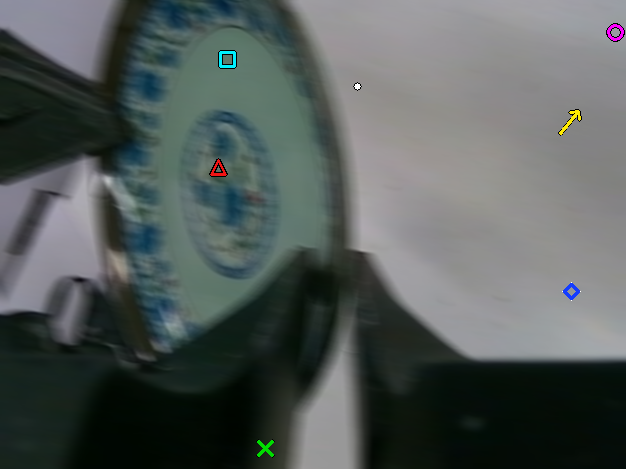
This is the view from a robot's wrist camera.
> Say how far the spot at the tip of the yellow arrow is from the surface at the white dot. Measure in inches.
Approx. 7.1 in
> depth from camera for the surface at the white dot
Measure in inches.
Approx. 17.6 in
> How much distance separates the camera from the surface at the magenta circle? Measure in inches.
Approx. 12.6 in
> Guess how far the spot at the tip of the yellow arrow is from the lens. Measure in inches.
Approx. 12.8 in
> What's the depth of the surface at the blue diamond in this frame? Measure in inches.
Approx. 12.2 in
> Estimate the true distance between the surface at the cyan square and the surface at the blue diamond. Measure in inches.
Approx. 9.4 in
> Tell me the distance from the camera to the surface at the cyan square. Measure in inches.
Approx. 6.8 in
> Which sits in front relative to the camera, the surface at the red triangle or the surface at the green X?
The surface at the green X
